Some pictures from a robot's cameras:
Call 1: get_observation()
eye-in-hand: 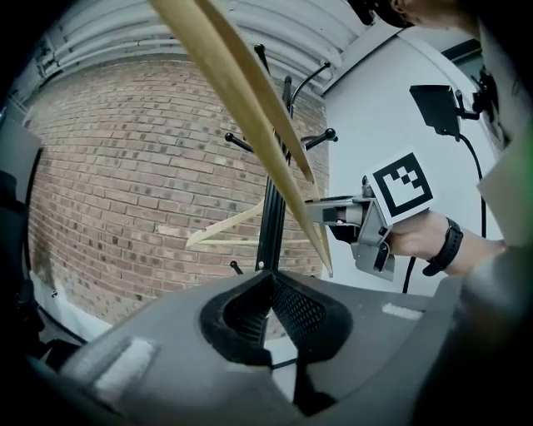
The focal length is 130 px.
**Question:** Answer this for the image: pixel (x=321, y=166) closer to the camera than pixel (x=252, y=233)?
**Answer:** no

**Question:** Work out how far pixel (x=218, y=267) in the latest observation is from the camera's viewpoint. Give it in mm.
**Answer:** 586 millimetres

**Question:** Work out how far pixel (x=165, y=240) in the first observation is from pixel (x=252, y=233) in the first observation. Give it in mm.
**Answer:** 440 millimetres

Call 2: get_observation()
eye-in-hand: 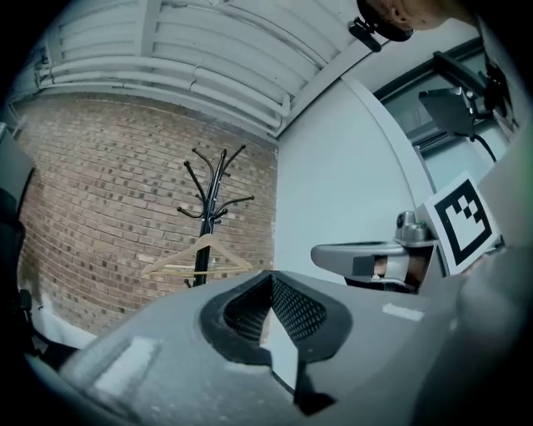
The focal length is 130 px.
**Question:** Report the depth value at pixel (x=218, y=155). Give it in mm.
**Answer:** 1027 millimetres

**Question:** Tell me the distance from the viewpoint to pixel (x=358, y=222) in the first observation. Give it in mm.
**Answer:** 154 millimetres

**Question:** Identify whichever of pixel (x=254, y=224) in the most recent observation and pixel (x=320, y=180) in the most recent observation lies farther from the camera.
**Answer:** pixel (x=254, y=224) in the most recent observation

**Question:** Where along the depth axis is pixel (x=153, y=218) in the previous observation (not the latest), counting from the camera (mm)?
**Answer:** 479 millimetres

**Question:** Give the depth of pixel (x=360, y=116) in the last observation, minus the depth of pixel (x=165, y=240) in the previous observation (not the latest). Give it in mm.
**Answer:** 87 millimetres

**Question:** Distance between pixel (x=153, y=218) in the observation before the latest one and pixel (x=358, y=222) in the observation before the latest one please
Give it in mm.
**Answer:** 751 millimetres

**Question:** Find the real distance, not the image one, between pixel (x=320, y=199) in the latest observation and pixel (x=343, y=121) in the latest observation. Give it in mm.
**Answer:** 598 millimetres

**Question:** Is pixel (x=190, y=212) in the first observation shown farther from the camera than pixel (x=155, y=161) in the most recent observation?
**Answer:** no

